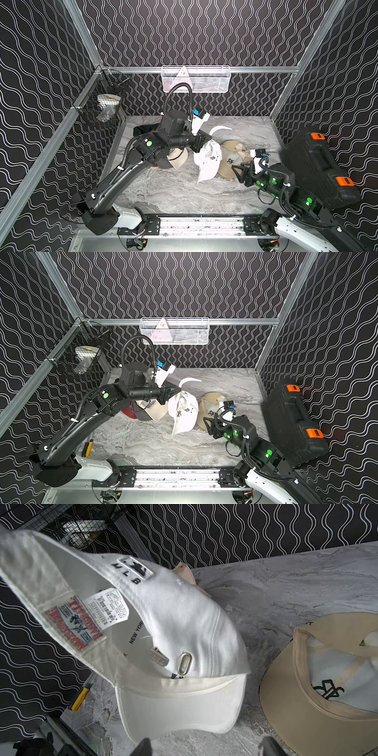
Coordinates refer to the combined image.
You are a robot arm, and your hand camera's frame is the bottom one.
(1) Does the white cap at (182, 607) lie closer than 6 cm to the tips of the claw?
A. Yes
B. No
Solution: B.
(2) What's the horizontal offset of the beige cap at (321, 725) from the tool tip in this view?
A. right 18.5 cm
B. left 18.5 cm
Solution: A.
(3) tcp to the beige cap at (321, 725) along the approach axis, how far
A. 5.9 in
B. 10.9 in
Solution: A.
